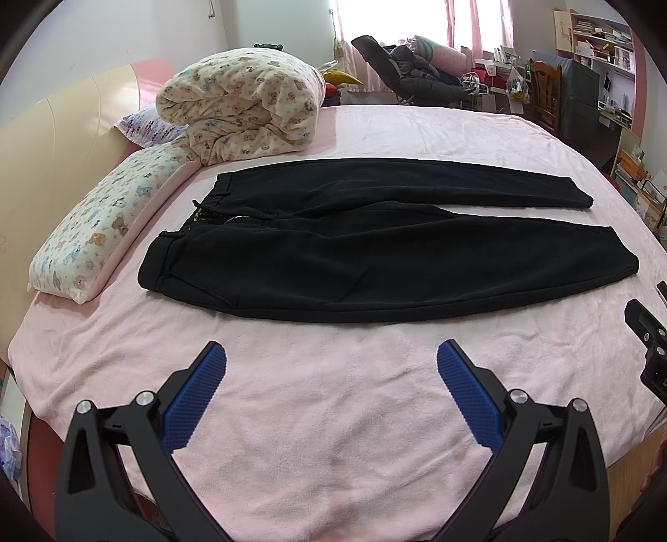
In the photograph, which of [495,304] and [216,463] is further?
[495,304]

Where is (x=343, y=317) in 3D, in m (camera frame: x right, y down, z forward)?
(0.012, 0.049, 0.281)

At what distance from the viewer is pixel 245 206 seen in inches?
18.39

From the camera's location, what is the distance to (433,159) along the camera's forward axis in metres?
0.579

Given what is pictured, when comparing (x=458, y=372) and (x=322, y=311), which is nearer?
(x=458, y=372)

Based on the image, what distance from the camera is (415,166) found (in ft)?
1.745

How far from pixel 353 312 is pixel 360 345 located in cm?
4.0

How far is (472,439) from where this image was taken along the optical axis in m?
0.168

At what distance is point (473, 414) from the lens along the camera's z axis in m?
0.072

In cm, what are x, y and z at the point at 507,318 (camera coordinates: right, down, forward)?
(21.5, 5.6, 25.8)

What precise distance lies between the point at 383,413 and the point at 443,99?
1814mm

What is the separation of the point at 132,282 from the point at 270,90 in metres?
0.577

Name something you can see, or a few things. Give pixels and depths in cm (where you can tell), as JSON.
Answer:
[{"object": "pink bed cover", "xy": [317, 417], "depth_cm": 20.7}, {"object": "pillow", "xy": [104, 225]}, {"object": "rolled bear-print quilt", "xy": [242, 113], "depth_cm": 64.9}]

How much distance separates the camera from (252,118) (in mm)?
662

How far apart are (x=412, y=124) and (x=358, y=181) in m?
0.547

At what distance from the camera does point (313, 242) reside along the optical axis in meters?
0.359

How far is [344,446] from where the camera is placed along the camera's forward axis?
0.609 ft

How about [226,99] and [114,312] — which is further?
[226,99]
